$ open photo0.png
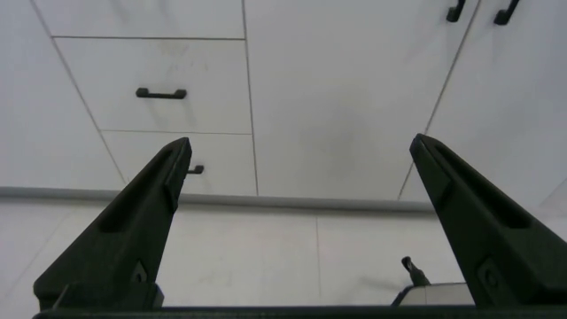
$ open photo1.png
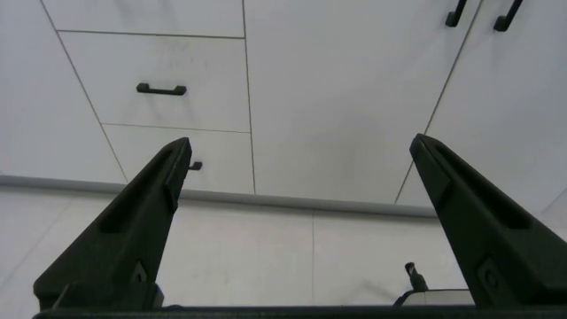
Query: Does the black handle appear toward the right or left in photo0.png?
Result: Left.
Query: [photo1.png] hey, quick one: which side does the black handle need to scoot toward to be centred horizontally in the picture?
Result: Left.
